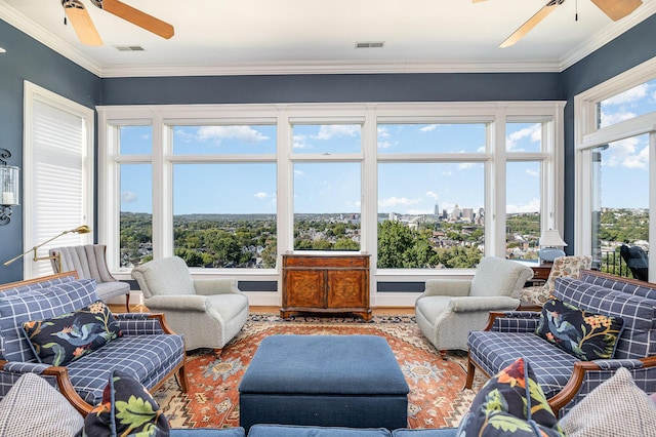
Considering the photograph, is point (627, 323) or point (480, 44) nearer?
point (627, 323)

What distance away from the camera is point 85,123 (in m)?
4.41

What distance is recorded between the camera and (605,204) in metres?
3.85

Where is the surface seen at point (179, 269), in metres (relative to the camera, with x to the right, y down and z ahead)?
(-1.59, 0.54, 3.38)

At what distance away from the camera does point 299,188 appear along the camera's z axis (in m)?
4.64

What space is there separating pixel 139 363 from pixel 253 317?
221cm

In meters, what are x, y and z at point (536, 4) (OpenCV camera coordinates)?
(2.11, -2.16, 3.19)

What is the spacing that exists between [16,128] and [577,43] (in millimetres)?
6635

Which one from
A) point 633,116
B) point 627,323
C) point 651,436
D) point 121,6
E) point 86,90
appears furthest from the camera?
point 86,90

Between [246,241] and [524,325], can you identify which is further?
[246,241]

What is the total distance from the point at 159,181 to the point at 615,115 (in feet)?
19.4

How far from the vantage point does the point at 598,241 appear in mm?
3975

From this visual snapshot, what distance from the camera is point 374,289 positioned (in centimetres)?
447

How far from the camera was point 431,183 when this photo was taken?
181 inches

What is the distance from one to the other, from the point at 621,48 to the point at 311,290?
448 cm

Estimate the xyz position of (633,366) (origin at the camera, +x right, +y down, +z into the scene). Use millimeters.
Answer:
(1515, 734, 1563)

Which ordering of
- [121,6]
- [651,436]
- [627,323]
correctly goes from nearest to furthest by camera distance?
[651,436]
[627,323]
[121,6]

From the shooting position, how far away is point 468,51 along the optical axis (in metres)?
4.11

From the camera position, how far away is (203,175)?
4703 mm

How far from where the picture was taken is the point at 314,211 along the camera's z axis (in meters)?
4.63

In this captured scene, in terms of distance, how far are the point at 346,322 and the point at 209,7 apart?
378 centimetres

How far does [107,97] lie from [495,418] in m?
5.70

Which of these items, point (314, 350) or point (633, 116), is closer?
point (314, 350)
